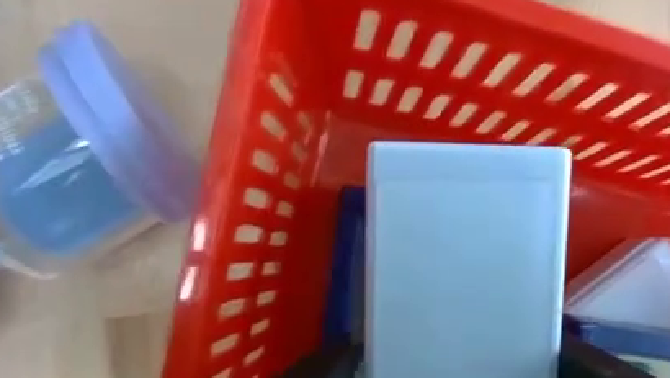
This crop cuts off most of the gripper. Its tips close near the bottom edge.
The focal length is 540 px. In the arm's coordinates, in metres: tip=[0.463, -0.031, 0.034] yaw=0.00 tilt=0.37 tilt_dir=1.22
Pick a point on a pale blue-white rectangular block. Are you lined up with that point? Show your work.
Pale blue-white rectangular block: pixel (466, 306)
Spot straight below the gripper: (458, 359)
Offset right in the image ≈ -0.002 m
Offset up in the image ≈ 0.012 m
Image right, in the arm's axes = (cos(yaw), sin(yaw)) = (cos(0.00), sin(0.00)) = (1.000, 0.000)
Image up, in the arm's axes = (-sin(yaw), cos(yaw)) = (0.000, 1.000)
Move = offset right × image right + offset up × image up = -0.002 × (1.000, 0.000) + 0.012 × (0.000, 1.000) = (-0.002, 0.012) m
Goal = tip + move = (0.463, -0.031) + (-0.002, 0.012) = (0.461, -0.019) m
Distance to move = √((-0.002)² + 0.012²) = 0.012 m
Lined up (within 0.02 m)? 0.012 < 0.02, so yes
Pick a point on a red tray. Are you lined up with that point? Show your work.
Red tray: pixel (656, 126)
Spot straight below the gripper: (458, 359)
Offset right in the image ≈ 0.046 m
Offset up in the image ≈ 0.051 m
Image right, in the arm's axes = (cos(yaw), sin(yaw)) = (cos(0.00), sin(0.00)) = (1.000, 0.000)
Image up, in the arm's axes = (-sin(yaw), cos(yaw)) = (0.000, 1.000)
Move = offset right × image right + offset up × image up = 0.046 × (1.000, 0.000) + 0.051 × (0.000, 1.000) = (0.046, 0.051) m
Goal = tip + move = (0.463, -0.031) + (0.046, 0.051) = (0.509, 0.020) m
Distance to move = √(0.046² + 0.051²) = 0.069 m
Lined up (within 0.02 m)? 0.069 ≥ 0.02, so no
